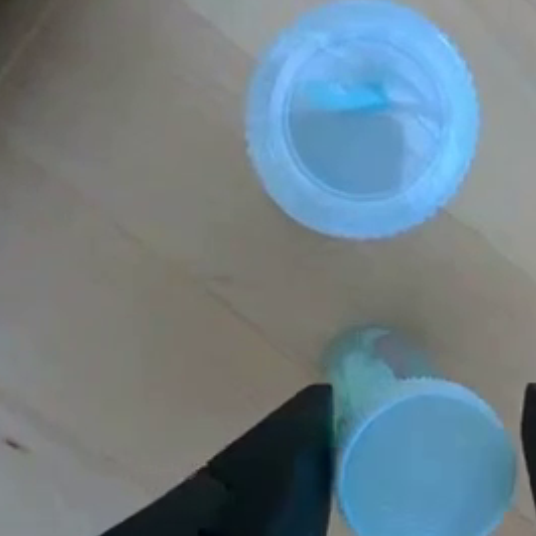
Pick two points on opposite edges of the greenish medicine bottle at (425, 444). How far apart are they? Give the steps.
Physical span: about 2.5 cm
Opposite edges: (335, 450), (510, 440)
Span in the image = sqrt((510 - 335)^2 + (450 - 440)^2) = 175 px
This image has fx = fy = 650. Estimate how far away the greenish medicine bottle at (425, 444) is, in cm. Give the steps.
Distance from the camera = focal length * physical span / span in the image = 650 * 2.5 / 175 = 9.3 cm
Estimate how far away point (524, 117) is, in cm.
14.9
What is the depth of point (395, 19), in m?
0.083
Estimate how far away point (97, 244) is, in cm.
14.6
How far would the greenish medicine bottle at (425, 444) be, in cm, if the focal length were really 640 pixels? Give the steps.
Distance from the camera = focal length * physical span / span in the image = 640 * 2.5 / 175 = 9.1 cm
